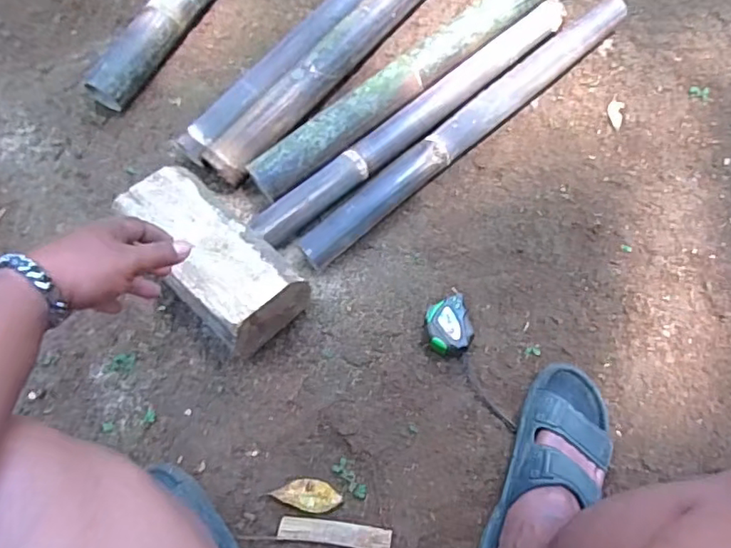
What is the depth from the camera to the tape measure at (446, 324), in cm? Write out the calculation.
Edges: (451, 293), (451, 356)
Real size across the line of sight ≈ 9.1 cm
Apparent size = 356 − 293 = 63 px
Focal length ≈ 560 px
Distance = focal length × real size / apparent size = 560 × 9.1 / 63 = 80.9 cm
